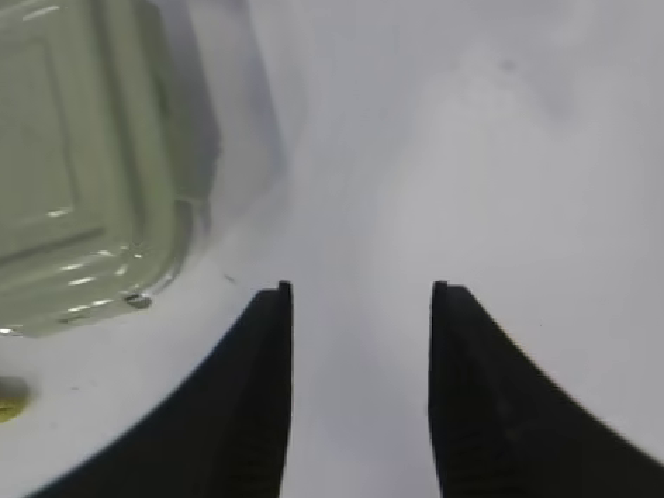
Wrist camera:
The distance between the camera and the lunch box at 44,145 comes out to 26.8 centimeters.
Going straight from the spot at 111,61 to the lunch box at 44,145 covers 4.1 centimeters.
The distance between the lens and the spot at 573,199 is 27.6 centimeters.
Between the spot at 618,493 and the spot at 111,61, the one more in the foreground is the spot at 618,493.
Straight-line distance, the spot at 125,24 to the spot at 618,493: 25.3 centimeters.
In the real scene, the spot at 432,255 and the spot at 573,199 are separated by 6.2 centimeters, point to point.
